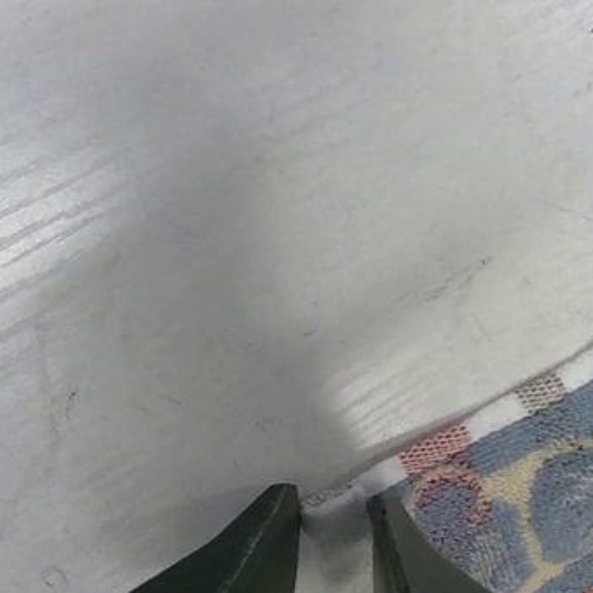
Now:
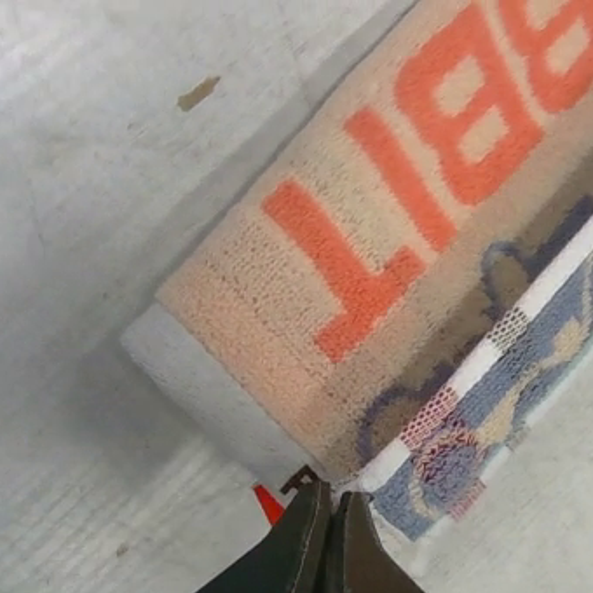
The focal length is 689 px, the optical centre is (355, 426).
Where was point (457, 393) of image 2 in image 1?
moved
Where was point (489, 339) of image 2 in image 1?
moved
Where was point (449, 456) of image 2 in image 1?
moved
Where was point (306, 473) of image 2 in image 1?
moved
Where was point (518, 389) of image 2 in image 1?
moved
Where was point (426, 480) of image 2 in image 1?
moved
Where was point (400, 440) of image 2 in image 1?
moved
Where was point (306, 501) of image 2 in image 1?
on the gripper
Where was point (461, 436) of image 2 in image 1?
moved
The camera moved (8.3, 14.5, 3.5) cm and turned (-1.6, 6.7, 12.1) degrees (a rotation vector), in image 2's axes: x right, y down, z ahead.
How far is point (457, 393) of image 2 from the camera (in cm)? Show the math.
In image 1: it moved, so can't triangulate
Depth ≈ 15.4 cm
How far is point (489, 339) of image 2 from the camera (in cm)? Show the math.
In image 1: it moved, so can't triangulate
Depth ≈ 15.4 cm
